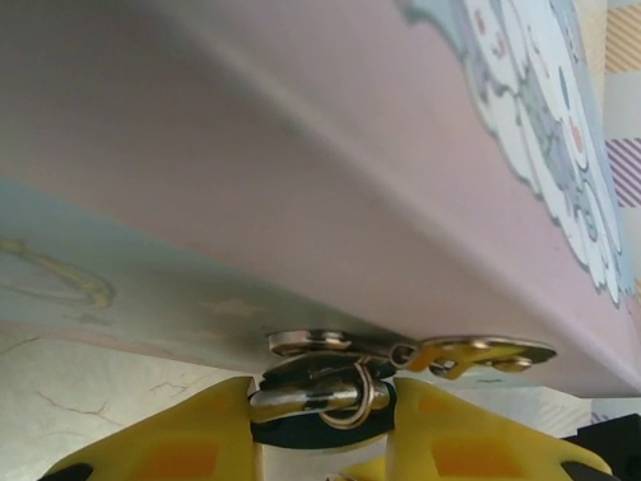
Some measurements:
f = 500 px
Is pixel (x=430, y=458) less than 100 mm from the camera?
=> Yep
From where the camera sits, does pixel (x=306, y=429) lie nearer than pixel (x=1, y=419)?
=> Yep
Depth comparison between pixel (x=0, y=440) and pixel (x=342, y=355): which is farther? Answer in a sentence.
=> Between pixel (x=342, y=355) and pixel (x=0, y=440), the one that lies farther from the camera is pixel (x=0, y=440).
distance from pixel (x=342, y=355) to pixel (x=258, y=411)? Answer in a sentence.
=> The real-world distance between pixel (x=342, y=355) and pixel (x=258, y=411) is approximately 15 mm.
